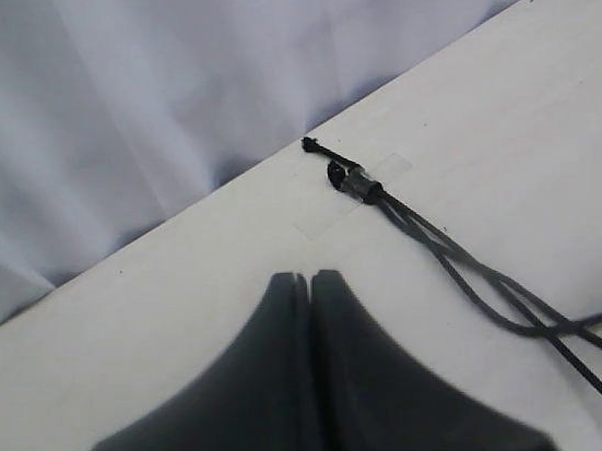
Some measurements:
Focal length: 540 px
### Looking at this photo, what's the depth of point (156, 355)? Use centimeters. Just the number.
49.1

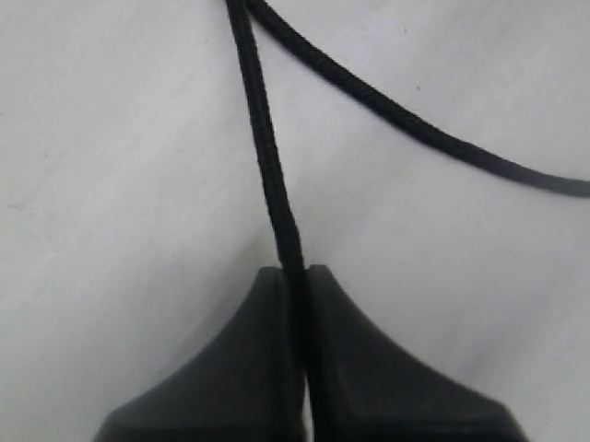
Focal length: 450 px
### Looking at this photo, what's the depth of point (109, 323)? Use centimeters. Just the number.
15.7

